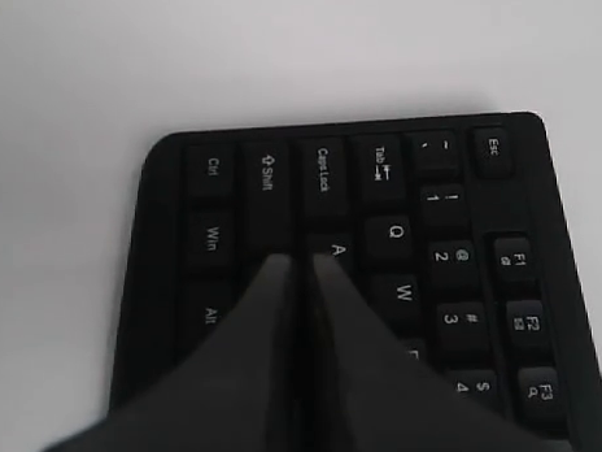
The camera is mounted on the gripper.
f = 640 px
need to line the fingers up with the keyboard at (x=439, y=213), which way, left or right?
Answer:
Right
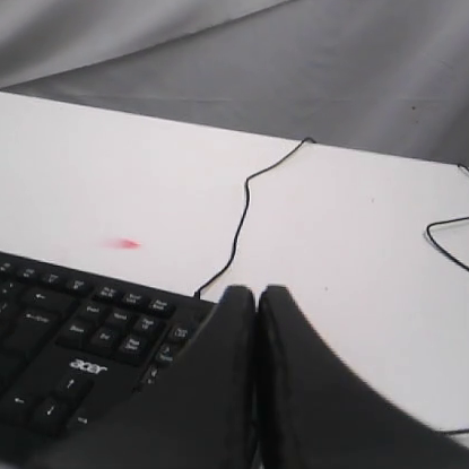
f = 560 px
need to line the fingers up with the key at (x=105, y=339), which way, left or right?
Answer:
Left
